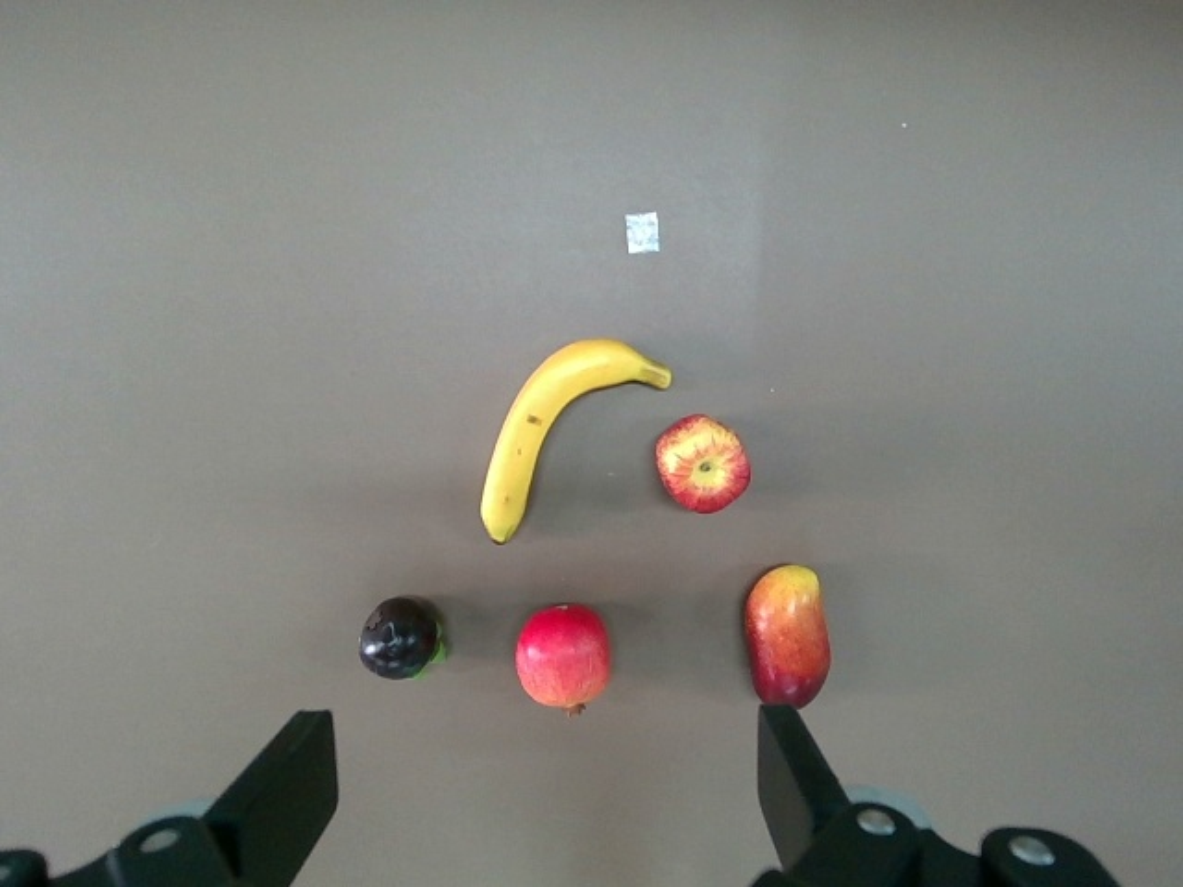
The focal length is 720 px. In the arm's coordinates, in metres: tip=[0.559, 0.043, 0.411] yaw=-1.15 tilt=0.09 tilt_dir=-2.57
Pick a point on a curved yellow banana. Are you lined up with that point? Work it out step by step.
Curved yellow banana: at (544, 425)
Spot straight below the gripper: (577, 438)
Gap right in the image ≈ -0.024 m
Gap up in the image ≈ 0.015 m
Image right, in the arm's axes = (cos(yaw), sin(yaw)) = (cos(-1.15), sin(-1.15)) = (0.408, -0.913)
Image up, in the arm's axes = (-sin(yaw), cos(yaw)) = (0.913, 0.408)
Move = gap right * image right + gap up * image up = -0.024 * (0.408, -0.913) + 0.015 * (0.913, 0.408) = (0.004, 0.028) m
Goal = tip + move = (0.559, 0.043) + (0.004, 0.028) = (0.563, 0.071) m
Distance to move = sqrt(0.004^2 + 0.028^2) = 0.028 m
Lined up (within 0.02 m)? 0.028 >= 0.02, so no
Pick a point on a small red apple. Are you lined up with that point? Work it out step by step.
Small red apple: at (705, 461)
Spot straight below the gripper: (577, 438)
Gap right in the image ≈ 0.093 m
Gap up in the image ≈ -0.009 m
Image right, in the arm's axes = (cos(yaw), sin(yaw)) = (cos(-1.15), sin(-1.15)) = (0.408, -0.913)
Image up, in the arm's axes = (-sin(yaw), cos(yaw)) = (0.913, 0.408)
Move = gap right * image right + gap up * image up = 0.093 * (0.408, -0.913) + (-0.009) * (0.913, 0.408) = (0.030, -0.089) m
Goal = tip + move = (0.559, 0.043) + (0.030, -0.089) = (0.589, -0.046) m
Distance to move = sqrt(0.030^2 + (-0.089)^2) = 0.094 m
Lined up (within 0.02 m)? 0.094 >= 0.02, so no
